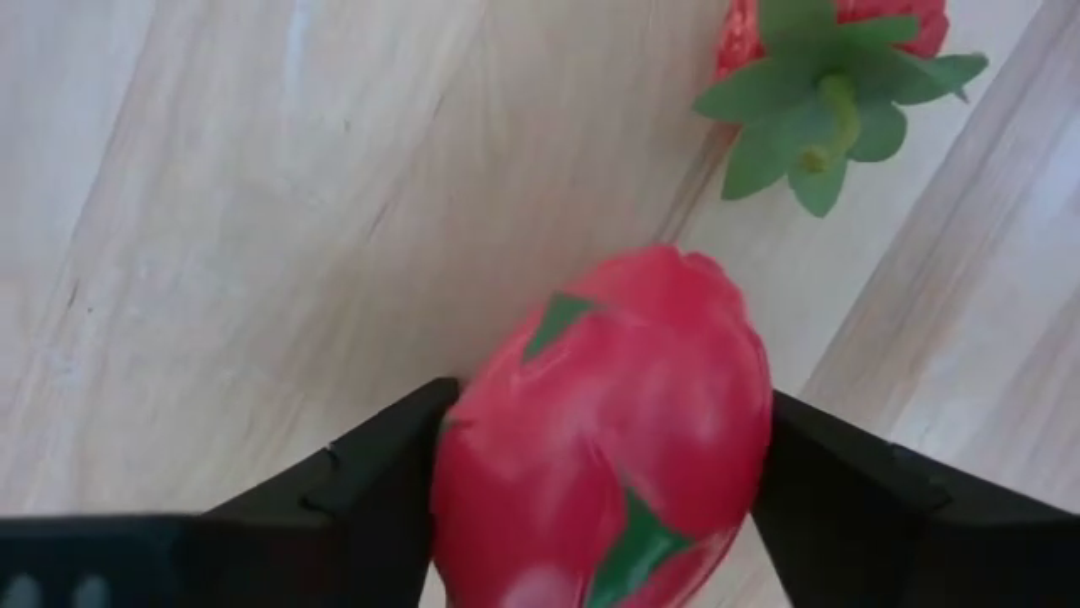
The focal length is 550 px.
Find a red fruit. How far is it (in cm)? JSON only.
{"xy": [604, 439], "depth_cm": 7.3}
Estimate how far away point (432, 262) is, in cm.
10.2
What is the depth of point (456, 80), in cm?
9.6
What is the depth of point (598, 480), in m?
0.073
